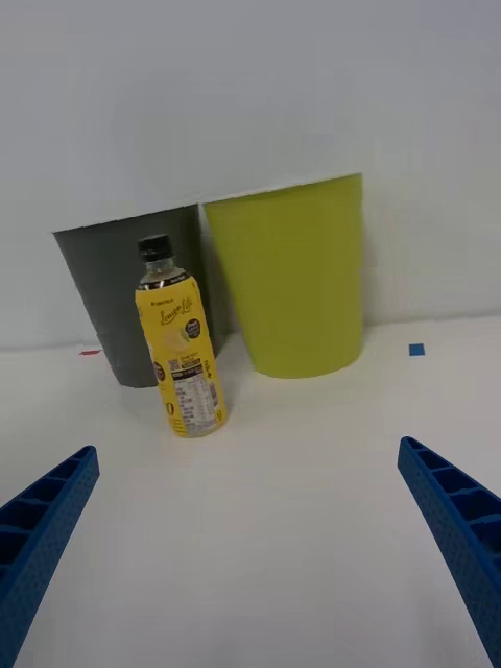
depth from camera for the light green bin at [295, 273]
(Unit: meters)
0.460 meters, roughly.
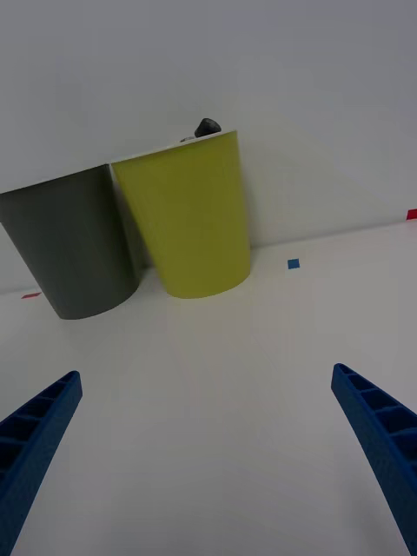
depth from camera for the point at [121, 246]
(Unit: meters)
0.590 meters, roughly.
